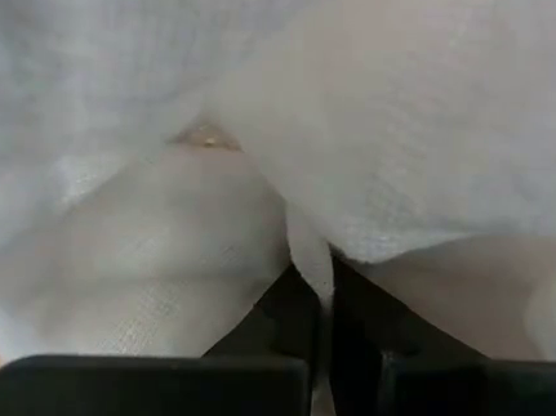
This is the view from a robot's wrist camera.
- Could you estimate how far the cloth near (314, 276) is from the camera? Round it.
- Approximately 9 centimetres.
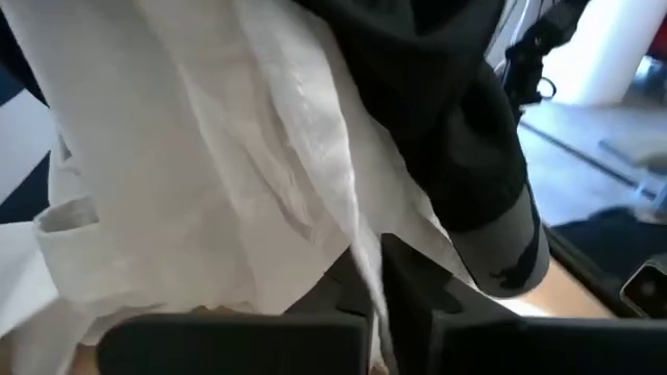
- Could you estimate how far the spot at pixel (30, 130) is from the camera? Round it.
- Approximately 32 centimetres.
